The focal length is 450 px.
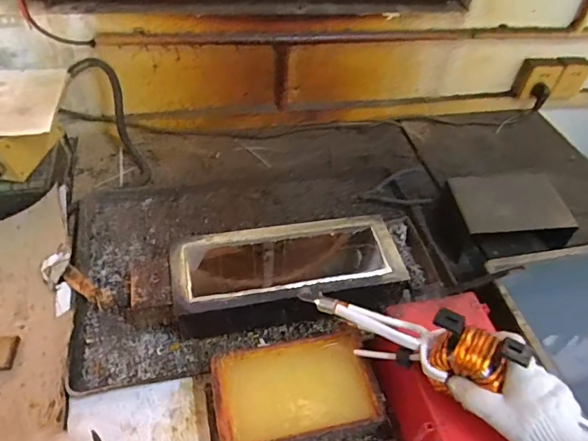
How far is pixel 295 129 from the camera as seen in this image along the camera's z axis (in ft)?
3.603

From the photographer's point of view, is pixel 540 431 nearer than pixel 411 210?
Yes

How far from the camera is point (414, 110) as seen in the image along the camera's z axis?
47.94 inches

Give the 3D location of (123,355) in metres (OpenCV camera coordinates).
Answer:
(-0.243, 0.195, 0.643)

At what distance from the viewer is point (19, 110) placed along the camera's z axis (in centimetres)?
82.4

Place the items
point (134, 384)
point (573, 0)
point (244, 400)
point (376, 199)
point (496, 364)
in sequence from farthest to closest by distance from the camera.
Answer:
point (573, 0)
point (376, 199)
point (134, 384)
point (244, 400)
point (496, 364)

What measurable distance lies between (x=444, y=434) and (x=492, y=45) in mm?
980

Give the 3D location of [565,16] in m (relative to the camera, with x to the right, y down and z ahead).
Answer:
(0.645, -0.478, 1.099)

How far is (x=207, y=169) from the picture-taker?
3.205 ft

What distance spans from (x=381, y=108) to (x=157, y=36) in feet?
1.831

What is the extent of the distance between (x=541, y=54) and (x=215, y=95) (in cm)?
83.9

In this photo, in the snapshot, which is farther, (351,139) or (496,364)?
(351,139)

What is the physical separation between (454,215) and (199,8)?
2.089 feet

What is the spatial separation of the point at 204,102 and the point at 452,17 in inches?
22.90

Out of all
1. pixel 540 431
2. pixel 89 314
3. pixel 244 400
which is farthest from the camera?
pixel 89 314

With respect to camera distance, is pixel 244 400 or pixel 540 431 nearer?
pixel 540 431

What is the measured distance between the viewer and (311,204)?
2.954ft

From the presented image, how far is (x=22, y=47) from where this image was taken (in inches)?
36.21

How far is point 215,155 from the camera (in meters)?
1.014

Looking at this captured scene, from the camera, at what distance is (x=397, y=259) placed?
68.7cm

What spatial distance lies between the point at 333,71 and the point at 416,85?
0.760 feet

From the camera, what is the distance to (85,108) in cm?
101.1

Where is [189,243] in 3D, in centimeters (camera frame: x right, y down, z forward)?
(-15.5, 3.8, 68.5)
